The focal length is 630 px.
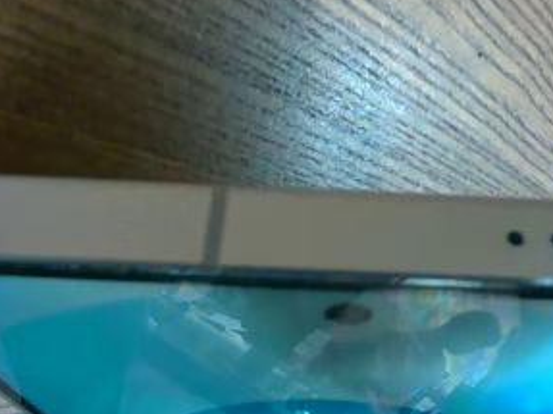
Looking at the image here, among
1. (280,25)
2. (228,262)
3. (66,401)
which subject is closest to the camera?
(228,262)

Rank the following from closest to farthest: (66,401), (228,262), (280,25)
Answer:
(228,262) < (66,401) < (280,25)

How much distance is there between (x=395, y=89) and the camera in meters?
0.127

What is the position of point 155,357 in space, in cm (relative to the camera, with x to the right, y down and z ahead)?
(-1.2, 1.5, 6.1)

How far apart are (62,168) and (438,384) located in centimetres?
6.4

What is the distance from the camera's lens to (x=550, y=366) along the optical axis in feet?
0.188

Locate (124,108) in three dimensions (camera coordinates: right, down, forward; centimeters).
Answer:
(-2.2, -1.5, 9.7)

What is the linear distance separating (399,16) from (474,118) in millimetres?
41

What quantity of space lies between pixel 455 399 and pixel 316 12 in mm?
70

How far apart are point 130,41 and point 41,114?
16 millimetres

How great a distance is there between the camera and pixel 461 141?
0.489 feet

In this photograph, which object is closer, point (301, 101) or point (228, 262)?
point (228, 262)

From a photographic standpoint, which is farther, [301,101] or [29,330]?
[301,101]

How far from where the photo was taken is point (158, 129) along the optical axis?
0.102 metres

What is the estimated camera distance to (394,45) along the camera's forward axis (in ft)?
0.396

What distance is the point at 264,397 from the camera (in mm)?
67

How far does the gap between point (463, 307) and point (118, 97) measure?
0.064 meters

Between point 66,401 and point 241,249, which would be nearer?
point 241,249

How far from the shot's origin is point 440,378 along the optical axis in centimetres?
6.1

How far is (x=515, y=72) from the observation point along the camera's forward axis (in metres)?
0.147

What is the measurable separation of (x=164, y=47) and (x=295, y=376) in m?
0.055

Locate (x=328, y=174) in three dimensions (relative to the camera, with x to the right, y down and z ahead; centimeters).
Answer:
(1.1, -0.7, 12.9)

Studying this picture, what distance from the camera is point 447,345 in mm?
56
